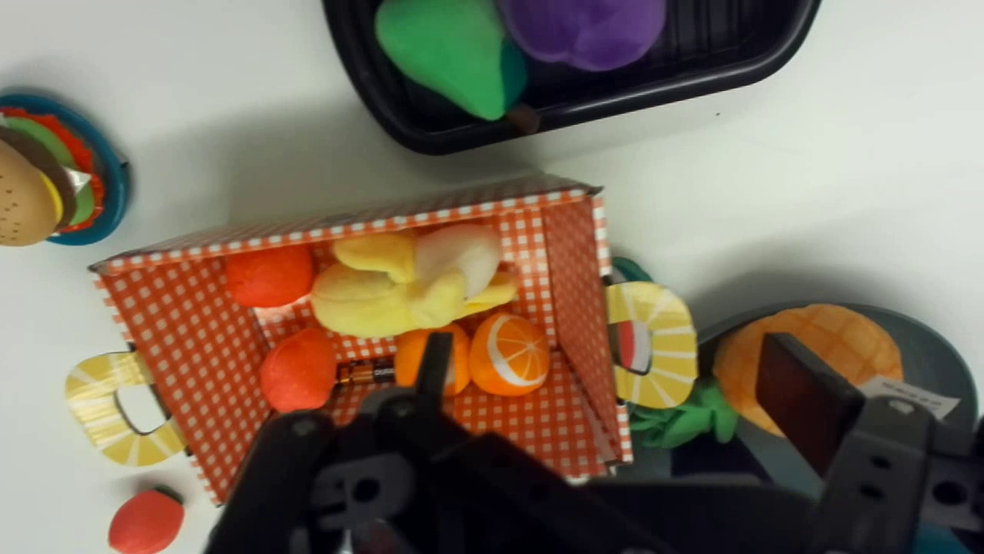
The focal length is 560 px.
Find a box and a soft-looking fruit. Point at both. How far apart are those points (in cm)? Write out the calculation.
Box: pixel (203, 339), depth ≈ 35.7 cm
Soft-looking fruit: pixel (510, 352), depth ≈ 36.5 cm
Offset across the image ≈ 19.5 cm
Depth offset = 36.5 − 35.7 = 0.8 cm
Straight-line distance = √(offset across the image² + depth offset²) = √(19.5² + 0.8²) = 19.5 cm
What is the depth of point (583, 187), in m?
0.27
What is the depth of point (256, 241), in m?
0.28
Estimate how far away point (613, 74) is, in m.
0.32
